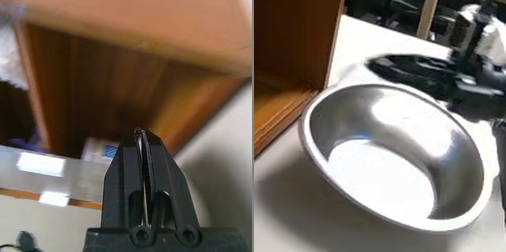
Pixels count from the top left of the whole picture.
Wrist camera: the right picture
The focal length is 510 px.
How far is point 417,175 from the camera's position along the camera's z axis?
1.412 ft

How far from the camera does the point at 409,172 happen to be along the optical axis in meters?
0.431

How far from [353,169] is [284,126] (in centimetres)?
7.1

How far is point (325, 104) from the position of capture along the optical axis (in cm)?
41.5

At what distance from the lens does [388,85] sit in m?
0.446

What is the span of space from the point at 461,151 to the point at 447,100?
0.153 feet

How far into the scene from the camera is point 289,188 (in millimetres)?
383

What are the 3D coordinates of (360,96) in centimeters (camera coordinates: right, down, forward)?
(-1.7, -2.6, 44.0)

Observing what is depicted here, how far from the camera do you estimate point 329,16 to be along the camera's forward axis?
44.0 centimetres

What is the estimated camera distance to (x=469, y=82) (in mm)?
444

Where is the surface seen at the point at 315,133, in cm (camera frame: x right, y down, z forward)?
(-5.2, 0.6, 40.4)

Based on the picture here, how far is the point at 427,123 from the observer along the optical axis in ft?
1.451

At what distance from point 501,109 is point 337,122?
0.139 metres

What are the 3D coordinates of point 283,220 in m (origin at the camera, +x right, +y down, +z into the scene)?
(-0.067, 0.065, 0.353)

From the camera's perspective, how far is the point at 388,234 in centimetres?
36.8
